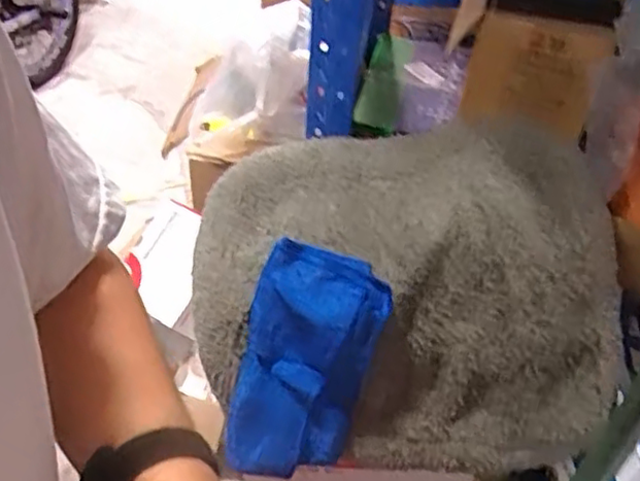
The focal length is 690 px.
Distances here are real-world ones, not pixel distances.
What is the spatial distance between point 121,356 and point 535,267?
593 mm

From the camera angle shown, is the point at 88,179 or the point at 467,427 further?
the point at 467,427

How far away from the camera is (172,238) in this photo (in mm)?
1188

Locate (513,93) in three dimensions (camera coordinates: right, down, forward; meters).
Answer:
(0.296, -0.225, 1.048)

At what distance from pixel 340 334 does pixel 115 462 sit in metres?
0.476

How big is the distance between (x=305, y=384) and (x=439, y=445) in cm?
19.7

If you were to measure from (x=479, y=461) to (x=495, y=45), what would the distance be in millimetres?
605

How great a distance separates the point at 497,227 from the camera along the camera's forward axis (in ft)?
2.760

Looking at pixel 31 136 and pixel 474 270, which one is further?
pixel 474 270

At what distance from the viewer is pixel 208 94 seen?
1.203m

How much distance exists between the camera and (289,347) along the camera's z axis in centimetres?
83.0

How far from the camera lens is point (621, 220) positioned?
3.370 feet

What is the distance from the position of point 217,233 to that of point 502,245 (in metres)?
0.357

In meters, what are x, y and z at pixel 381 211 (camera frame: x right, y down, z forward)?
(0.083, -0.038, 0.917)

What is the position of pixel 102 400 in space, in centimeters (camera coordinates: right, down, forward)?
(-12.0, 8.8, 38.0)

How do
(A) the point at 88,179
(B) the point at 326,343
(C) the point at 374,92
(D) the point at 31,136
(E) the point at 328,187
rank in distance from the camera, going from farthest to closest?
(C) the point at 374,92
(E) the point at 328,187
(B) the point at 326,343
(A) the point at 88,179
(D) the point at 31,136

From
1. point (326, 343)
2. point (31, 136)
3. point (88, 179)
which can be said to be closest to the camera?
point (31, 136)

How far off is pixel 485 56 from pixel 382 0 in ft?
1.167

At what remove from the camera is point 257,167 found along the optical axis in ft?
2.998

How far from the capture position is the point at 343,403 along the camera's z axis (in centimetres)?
87.4

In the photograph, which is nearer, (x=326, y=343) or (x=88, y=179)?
(x=88, y=179)

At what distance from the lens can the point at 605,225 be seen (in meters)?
0.898

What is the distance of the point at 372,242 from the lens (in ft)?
2.877
